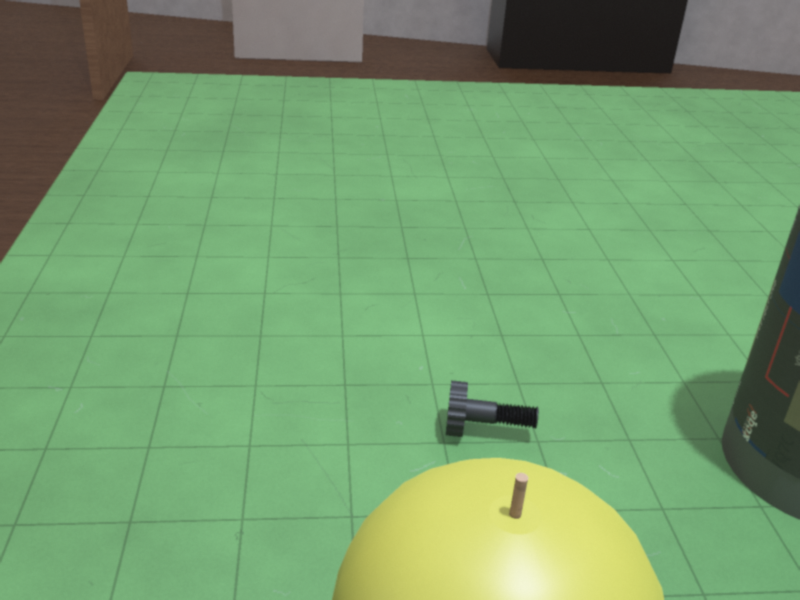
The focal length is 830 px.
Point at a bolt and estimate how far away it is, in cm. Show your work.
Pixel: (484, 411)
Edge pixels: (448, 407), (538, 417)
Apparent size = √((538 - 448)² + (417 - 407)²) = 91 px
Real size ≈ 3.2 cm
Distance = focal length × real size / apparent size = 830 × 3.2 / 91 = 29.2 cm
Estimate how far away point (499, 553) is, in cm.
16.0
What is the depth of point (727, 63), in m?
3.407
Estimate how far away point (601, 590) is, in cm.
15.9
